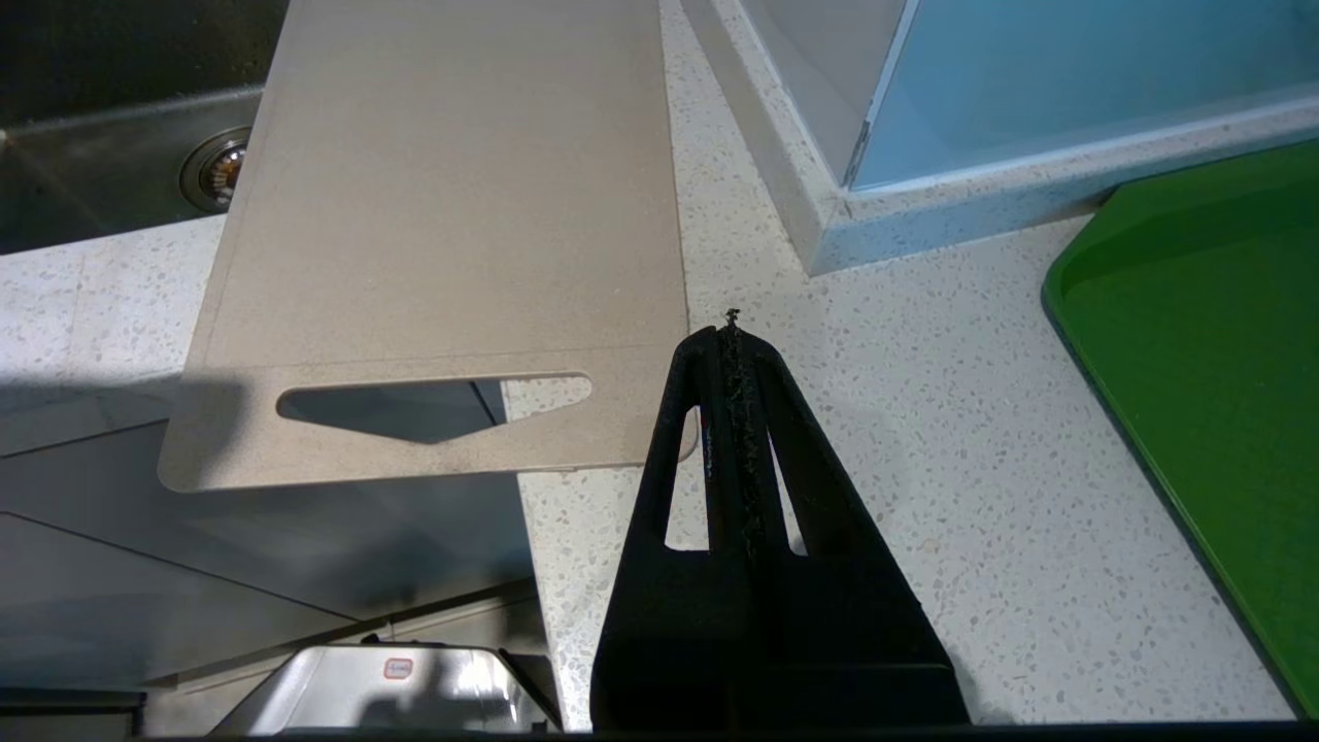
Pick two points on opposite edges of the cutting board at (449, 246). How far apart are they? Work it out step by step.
True size ≈ 25.7 cm
Opposite edges: (220, 246), (681, 246)
Size in the image = 681 − 220 = 461 px
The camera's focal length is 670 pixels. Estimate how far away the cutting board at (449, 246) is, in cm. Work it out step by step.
Distance = focal length × true size ÷ size in the image = 670 × 25.7 ÷ 461 = 37.4 cm
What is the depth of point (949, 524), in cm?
30.2
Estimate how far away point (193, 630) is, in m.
0.791
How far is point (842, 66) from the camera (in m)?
0.301
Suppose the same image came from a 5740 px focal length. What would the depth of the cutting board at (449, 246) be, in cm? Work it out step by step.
Distance = focal length × true size ÷ size in the image = 5740 × 25.7 ÷ 461 = 320.0 cm
